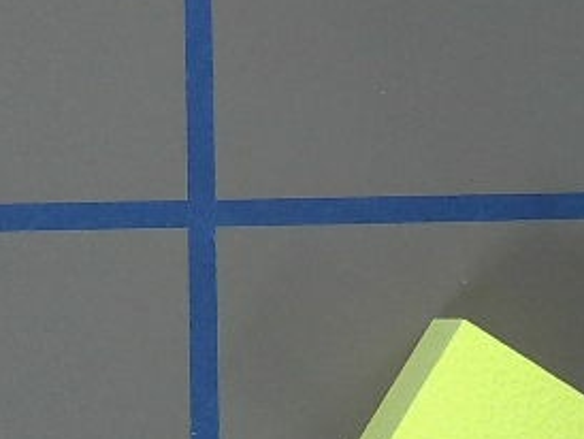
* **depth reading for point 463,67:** 367mm.
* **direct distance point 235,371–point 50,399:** 66mm.
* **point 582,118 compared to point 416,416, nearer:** Point 416,416.
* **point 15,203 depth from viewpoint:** 361mm.
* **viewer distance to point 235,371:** 359mm.
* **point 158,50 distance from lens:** 366mm.
